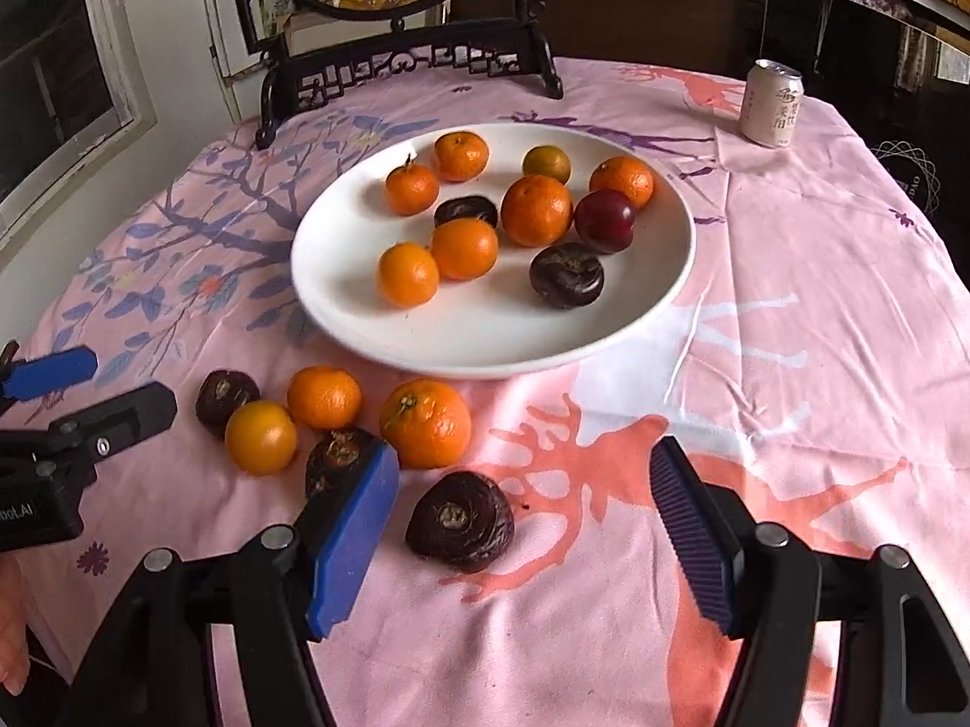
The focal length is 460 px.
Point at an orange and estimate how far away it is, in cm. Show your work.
Position in the image: (424, 415)
Edges: (380, 423), (471, 423)
Span in the image = 471 - 380 = 91 px
Physical span ≈ 3.9 cm
Distance from the camera = focal length * physical span / span in the image = 460 * 3.9 / 91 = 19.7 cm
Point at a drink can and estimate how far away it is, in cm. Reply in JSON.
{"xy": [774, 91], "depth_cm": 37.1}
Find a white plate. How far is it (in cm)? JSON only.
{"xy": [490, 325], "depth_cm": 24.7}
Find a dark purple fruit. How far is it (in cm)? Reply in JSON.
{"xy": [461, 525], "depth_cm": 16.3}
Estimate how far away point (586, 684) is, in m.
0.132
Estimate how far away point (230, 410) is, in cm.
19.7
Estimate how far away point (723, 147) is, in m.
0.401
